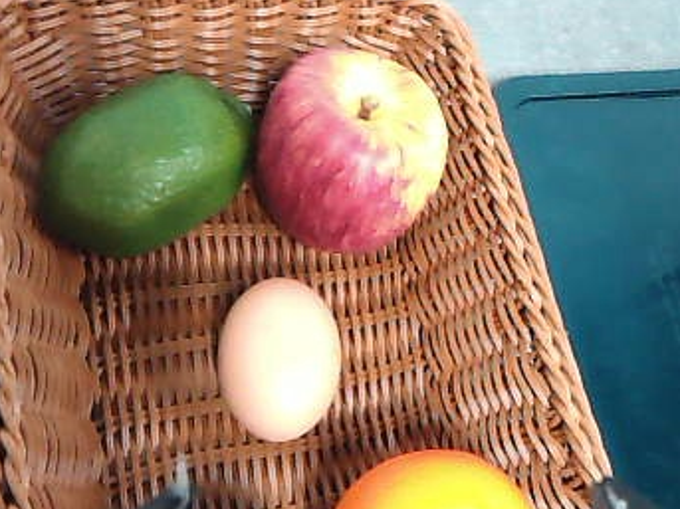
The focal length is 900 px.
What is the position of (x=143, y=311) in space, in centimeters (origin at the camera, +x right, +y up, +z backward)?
(-7.4, -2.2, -34.6)

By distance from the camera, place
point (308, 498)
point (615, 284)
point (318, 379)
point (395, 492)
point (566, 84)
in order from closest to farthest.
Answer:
point (395, 492)
point (318, 379)
point (308, 498)
point (615, 284)
point (566, 84)

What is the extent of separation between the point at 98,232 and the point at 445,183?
13.7 centimetres

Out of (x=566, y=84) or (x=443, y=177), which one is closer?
(x=443, y=177)

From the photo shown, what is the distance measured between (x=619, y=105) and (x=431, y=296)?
0.547 feet

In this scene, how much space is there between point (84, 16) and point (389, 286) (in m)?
0.155

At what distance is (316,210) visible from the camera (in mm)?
329

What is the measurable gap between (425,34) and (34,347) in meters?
0.197

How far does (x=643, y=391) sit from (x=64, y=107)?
27.1 cm

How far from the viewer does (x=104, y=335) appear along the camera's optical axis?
1.112 ft

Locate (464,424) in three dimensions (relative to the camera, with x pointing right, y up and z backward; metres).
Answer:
(0.049, -0.067, -0.349)

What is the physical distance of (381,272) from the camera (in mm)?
378

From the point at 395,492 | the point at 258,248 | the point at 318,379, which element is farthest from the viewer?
the point at 258,248

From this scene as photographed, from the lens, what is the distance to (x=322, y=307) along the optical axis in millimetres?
329

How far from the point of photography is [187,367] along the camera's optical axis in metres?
0.342

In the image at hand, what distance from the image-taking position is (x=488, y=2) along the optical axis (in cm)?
46.6

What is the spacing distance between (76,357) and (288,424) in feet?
0.261

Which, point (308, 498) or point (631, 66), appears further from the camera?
point (631, 66)

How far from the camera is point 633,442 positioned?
38.2 cm

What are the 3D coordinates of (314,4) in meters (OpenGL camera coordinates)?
(-0.010, 0.098, -0.360)

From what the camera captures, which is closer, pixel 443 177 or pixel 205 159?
pixel 205 159

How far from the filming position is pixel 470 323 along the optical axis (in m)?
0.350

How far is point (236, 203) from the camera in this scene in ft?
1.218
